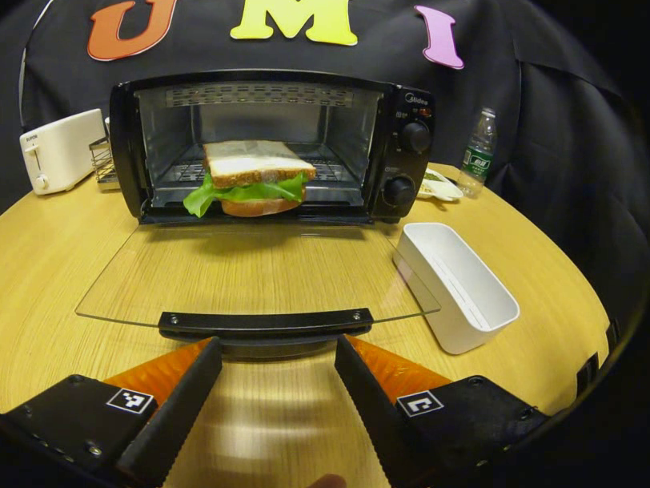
| the open oven at [408, 156] compared to the point at [391, 215], nearer | the open oven at [408, 156] |
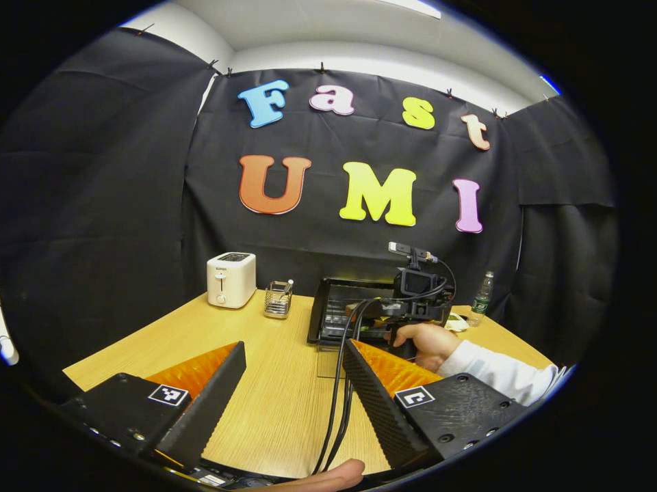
| the point at [217, 149] compared to the white toaster at [230, 278], nearer | the white toaster at [230, 278] |
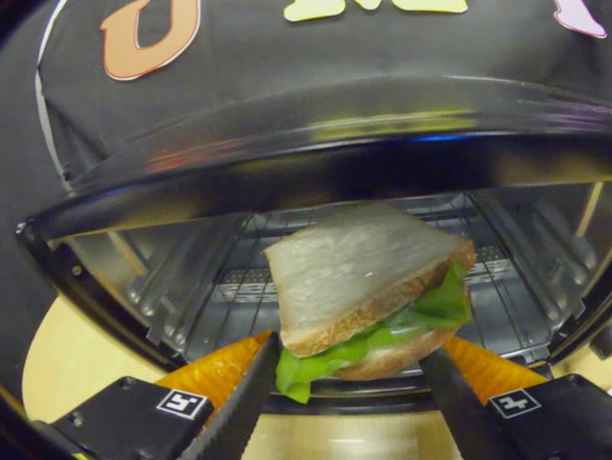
| the point at [246, 78] compared to the point at [291, 377], nearer | the point at [291, 377] |
